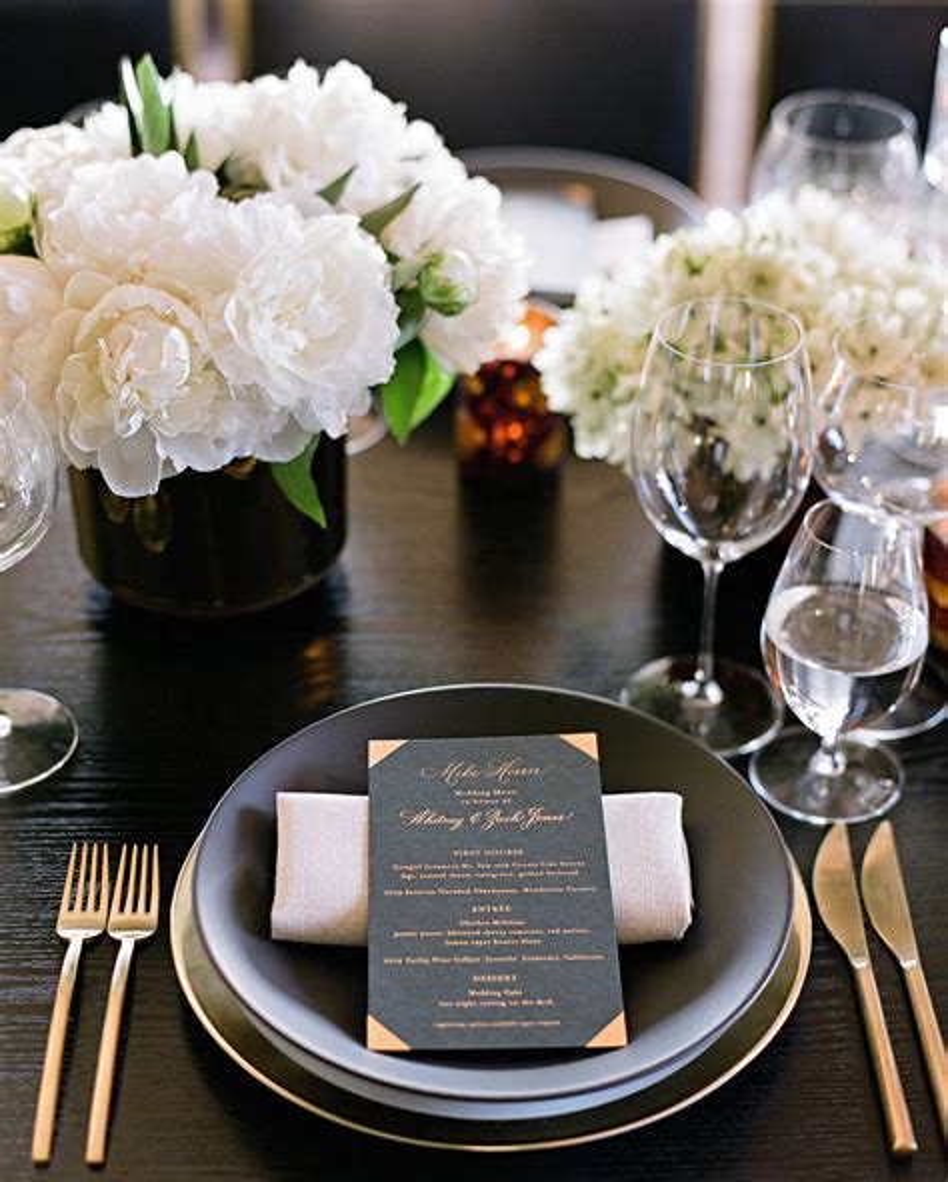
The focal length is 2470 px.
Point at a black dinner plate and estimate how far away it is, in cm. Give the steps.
Position in the image: (651, 973)
Edge pixels: (195, 889), (789, 901)
Size in the image = √((789 − 195)² + (901 − 889)²) = 594 px
Actual size ≈ 25.9 cm
Depth = focal length × actual size ÷ size in the image = 2470 × 25.9 ÷ 594 = 107.7 cm
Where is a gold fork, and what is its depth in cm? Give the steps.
Position in the image: (73, 931)
Edge pixels: (37, 1163), (93, 843)
Size in the image = √((93 − 37)² + (1163 − 843)²) = 325 px
Actual size ≈ 14.7 cm
Depth = focal length × actual size ÷ size in the image = 2470 × 14.7 ÷ 325 = 111.7 cm
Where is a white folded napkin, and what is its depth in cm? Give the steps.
Position in the image: (343, 869)
Edge pixels: (279, 869), (687, 865)
Size in the image = √((687 − 279)² + (869 − 865)²) = 408 px
Actual size ≈ 18.1 cm
Depth = focal length × actual size ÷ size in the image = 2470 × 18.1 ÷ 408 = 109.6 cm
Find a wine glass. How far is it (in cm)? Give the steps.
Position in the image: (719, 487)
Edge pixels: (707, 743), (731, 299)
Size in the image = √((731 − 707)² + (743 − 299)²) = 445 px
Actual size ≈ 22.0 cm
Depth = focal length × actual size ÷ size in the image = 2470 × 22.0 ÷ 445 = 122.1 cm
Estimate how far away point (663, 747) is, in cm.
116.5
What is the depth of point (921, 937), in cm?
111.9
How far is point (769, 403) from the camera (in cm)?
119.0
